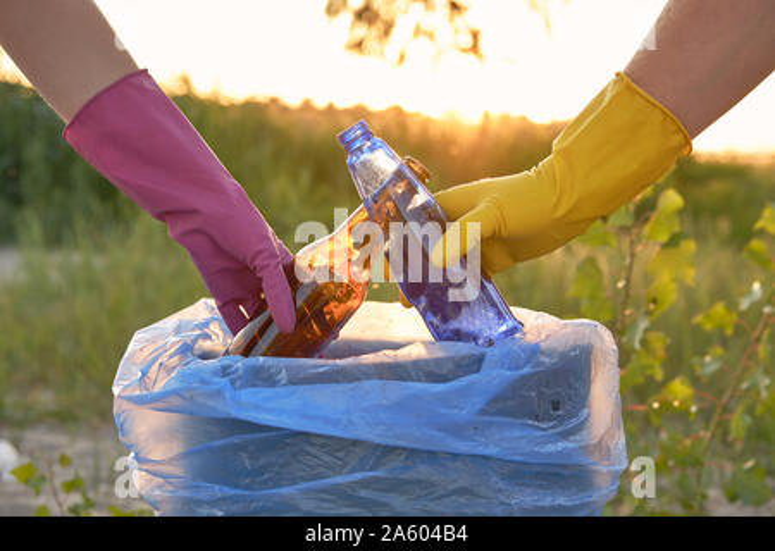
**Question:** Can the hand, opened 160 mm, get around the brown plastic bottle at [317, 293]? Reply YES or NO.
**Answer:** YES

**Question:** Measure the clear plastic bottle at [421, 209] for me, longest side. In millimeters, please. Leave out the unit.
**Answer:** 212

**Question:** check: width of the clear plastic bottle at [421, 209] < 30 mm? Reply YES or NO.
**Answer:** NO

